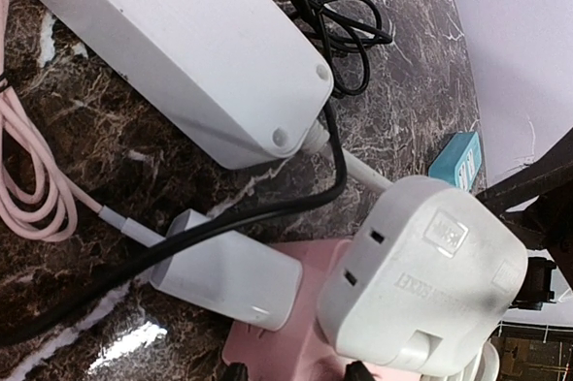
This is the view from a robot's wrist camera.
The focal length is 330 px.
The correct sideways move for the gripper to avoid the plug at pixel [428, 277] is to the left.
For horizontal centring in the image, the white power strip has to move to the right.
With the white power strip as the reference, the pink block at pixel [296, 369] lies to the right in the picture.
